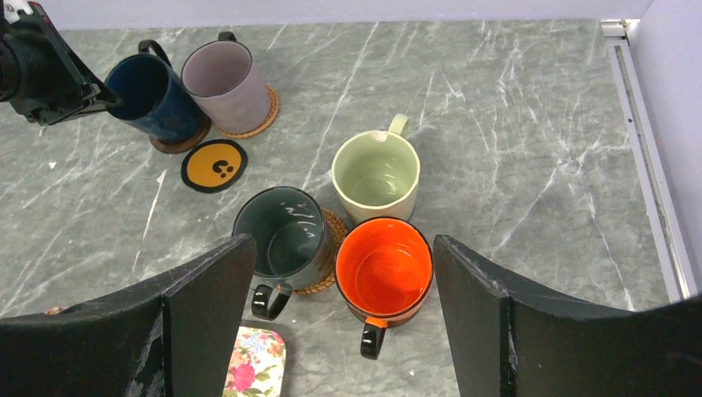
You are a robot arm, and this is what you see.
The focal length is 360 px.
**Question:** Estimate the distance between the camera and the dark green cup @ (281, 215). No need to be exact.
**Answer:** 15 inches

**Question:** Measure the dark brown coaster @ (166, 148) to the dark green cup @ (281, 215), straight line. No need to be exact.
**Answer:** 9 inches

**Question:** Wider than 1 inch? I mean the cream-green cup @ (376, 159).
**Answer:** yes

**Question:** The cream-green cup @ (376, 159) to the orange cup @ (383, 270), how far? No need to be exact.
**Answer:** 5 inches

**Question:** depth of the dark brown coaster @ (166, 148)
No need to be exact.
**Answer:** 20 inches

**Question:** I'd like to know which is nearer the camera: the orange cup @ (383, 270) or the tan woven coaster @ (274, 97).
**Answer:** the orange cup

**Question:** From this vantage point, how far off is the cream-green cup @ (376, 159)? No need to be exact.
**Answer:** 16 inches

